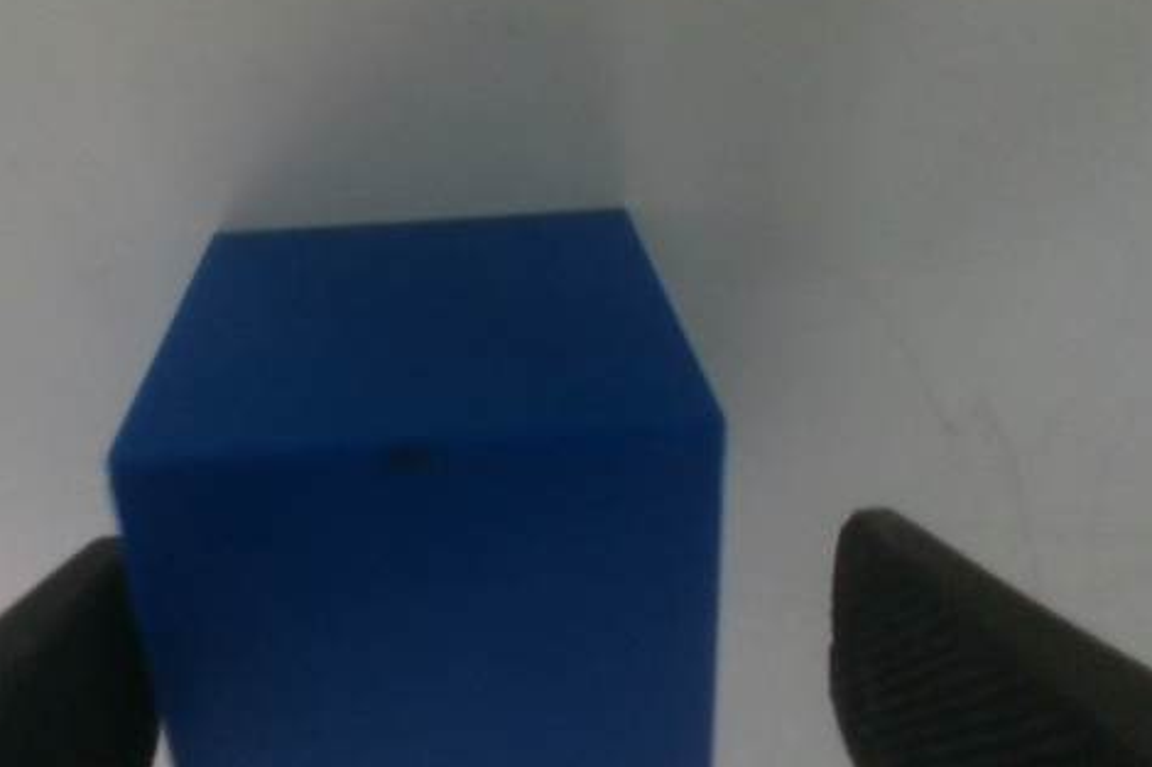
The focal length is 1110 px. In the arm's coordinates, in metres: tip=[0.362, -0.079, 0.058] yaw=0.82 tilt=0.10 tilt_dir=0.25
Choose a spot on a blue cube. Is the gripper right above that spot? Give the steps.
Blue cube: pixel (417, 476)
Going straight down, the gripper lands at: (503, 616)
Gap right in the picture: about -0.008 m
Gap up in the picture: about 0.026 m
Picture right, in the arm's axes = (cos(yaw), sin(yaw)) = (cos(0.82), sin(0.82)) = (0.682, 0.731)
Picture up, in the arm's axes = (-sin(yaw), cos(yaw)) = (-0.731, 0.682)
Move = gap right * picture right + gap up * picture up = -0.008 * (0.682, 0.731) + 0.026 * (-0.731, 0.682) = (-0.024, 0.012) m
New position = tip + move = (0.362, -0.079) + (-0.024, 0.012) = (0.338, -0.067) m
Length of the move = sqrt((-0.024)^2 + 0.012^2) = 0.027 m
Lined up (within 0.02 m)? 0.027 >= 0.02, so no
